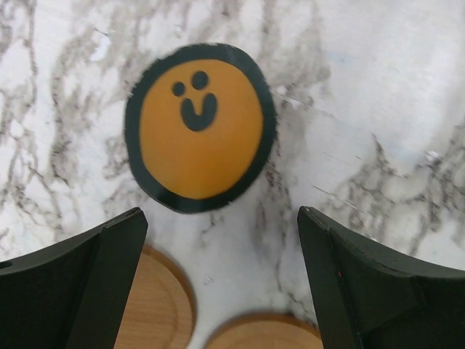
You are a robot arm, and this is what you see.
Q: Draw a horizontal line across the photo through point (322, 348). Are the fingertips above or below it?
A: above
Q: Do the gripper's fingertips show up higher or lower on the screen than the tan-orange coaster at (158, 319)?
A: higher
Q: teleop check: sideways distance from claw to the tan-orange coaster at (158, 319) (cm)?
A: left: 4
